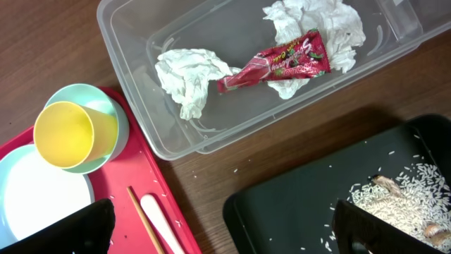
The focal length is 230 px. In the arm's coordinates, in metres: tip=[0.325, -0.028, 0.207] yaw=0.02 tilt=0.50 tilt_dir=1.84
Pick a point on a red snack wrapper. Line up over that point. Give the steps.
Red snack wrapper: pixel (294, 60)
Spot straight below the gripper: (245, 160)
Error right in the image ≈ 0.059 m
Error up in the image ≈ 0.124 m
Image right, in the arm's axes = (cos(yaw), sin(yaw)) = (cos(0.02), sin(0.02)) = (1.000, 0.020)
Image up, in the arm's axes = (-sin(yaw), cos(yaw)) = (-0.020, 1.000)
Move = error right × image right + error up × image up = 0.059 × (1.000, 0.020) + 0.124 × (-0.020, 1.000) = (0.057, 0.125) m
Target = tip + move = (0.325, -0.028) + (0.057, 0.125) = (0.382, 0.097) m
Length of the move = √(0.057² + 0.125²) = 0.137 m
Lined up to begin with (within 0.02 m)? 0.137 ≥ 0.02, so no
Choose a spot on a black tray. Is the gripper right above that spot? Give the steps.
Black tray: pixel (277, 214)
Spot straight below the gripper: (245, 160)
Error right in the image ≈ 0.042 m
Error up in the image ≈ -0.069 m
Image right, in the arm's axes = (cos(yaw), sin(yaw)) = (cos(0.02), sin(0.02)) = (1.000, 0.020)
Image up, in the arm's axes = (-sin(yaw), cos(yaw)) = (-0.020, 1.000)
Move = error right × image right + error up × image up = 0.042 × (1.000, 0.020) + (-0.069) × (-0.020, 1.000) = (0.043, -0.068) m
Target = tip + move = (0.325, -0.028) + (0.043, -0.068) = (0.368, -0.096) m
Length of the move = √(0.043² + (-0.068)²) = 0.080 m
Lined up (within 0.02 m)? 0.080 ≥ 0.02, so no
